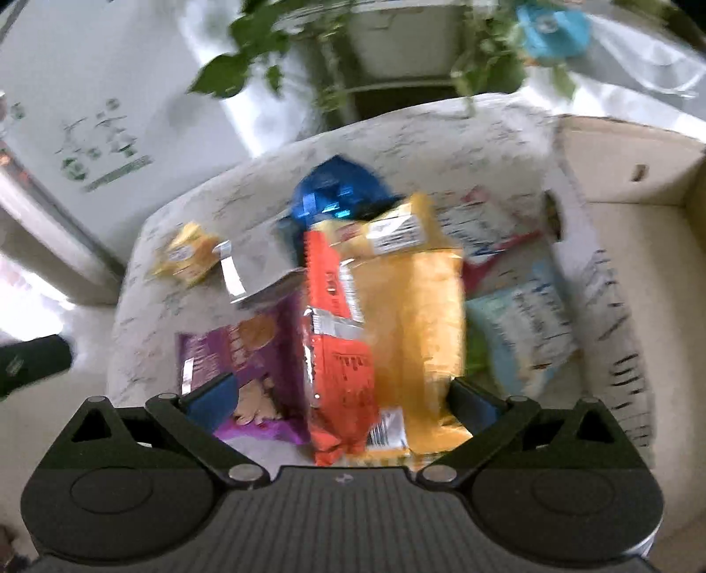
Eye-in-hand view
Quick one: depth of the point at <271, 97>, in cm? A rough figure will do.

Around 38 centimeters.

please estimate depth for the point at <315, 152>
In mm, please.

It's 336 millimeters away.

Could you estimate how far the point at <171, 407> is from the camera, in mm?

Its depth is about 79 millimeters.

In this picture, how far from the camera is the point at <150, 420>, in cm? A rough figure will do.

Roughly 7 centimeters.

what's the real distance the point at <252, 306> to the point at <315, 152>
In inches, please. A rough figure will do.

Close to 8 inches.

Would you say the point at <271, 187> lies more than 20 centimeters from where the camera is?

yep

